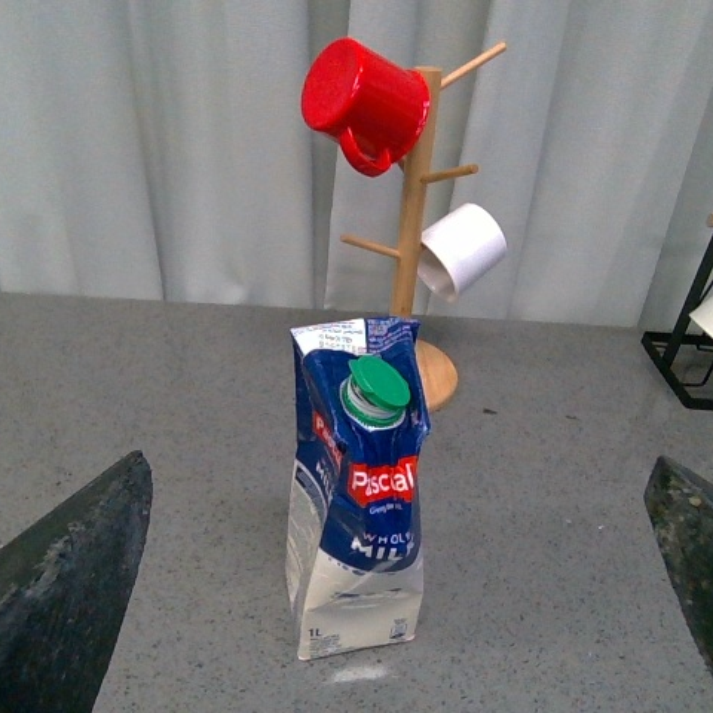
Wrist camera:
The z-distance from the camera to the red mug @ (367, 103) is 40.4 cm.
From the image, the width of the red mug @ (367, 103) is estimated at 9.1 cm.
